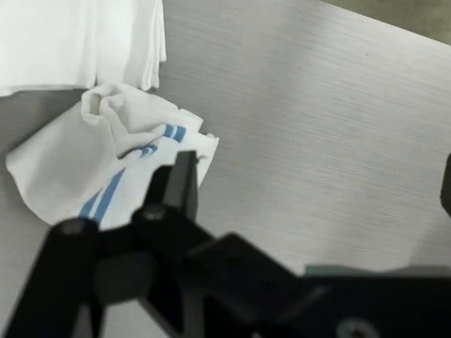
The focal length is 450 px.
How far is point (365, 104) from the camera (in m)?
0.51
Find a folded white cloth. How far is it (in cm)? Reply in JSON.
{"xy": [31, 12], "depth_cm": 40.6}
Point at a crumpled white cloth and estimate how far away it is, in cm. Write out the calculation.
Pixel: (74, 160)
Edge pixels: (23, 200), (191, 113)
Size in the image = √((191 − 23)² + (200 − 113)²) = 189 px
Physical size ≈ 19.4 cm
Depth = focal length × physical size ÷ size in the image = 450 × 19.4 ÷ 189 = 46.2 cm
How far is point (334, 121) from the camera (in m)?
0.51
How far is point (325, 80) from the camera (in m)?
0.49
